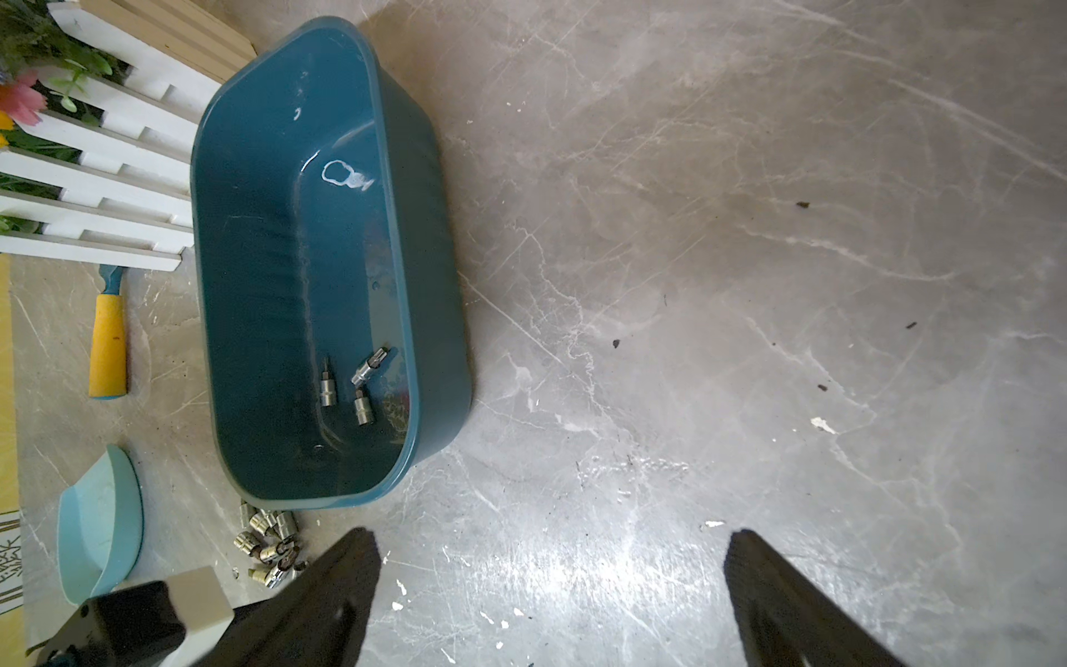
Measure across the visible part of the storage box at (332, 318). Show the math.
Actual span ≈ 24.7 cm
Edge pixels: (298, 29), (355, 505)
Span in pixels = √((355 - 298)² + (505 - 29)²) = 479 px
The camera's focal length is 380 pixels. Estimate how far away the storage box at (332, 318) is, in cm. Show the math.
Distance from the camera = focal length × actual span / span in pixels = 380 × 24.7 / 479 = 19.6 cm
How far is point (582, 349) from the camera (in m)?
0.218
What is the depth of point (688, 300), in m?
0.197
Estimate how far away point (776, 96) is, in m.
0.184
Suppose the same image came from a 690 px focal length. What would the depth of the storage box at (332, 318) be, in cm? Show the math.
Distance from the camera = focal length × actual span / span in pixels = 690 × 24.7 / 479 = 35.6 cm
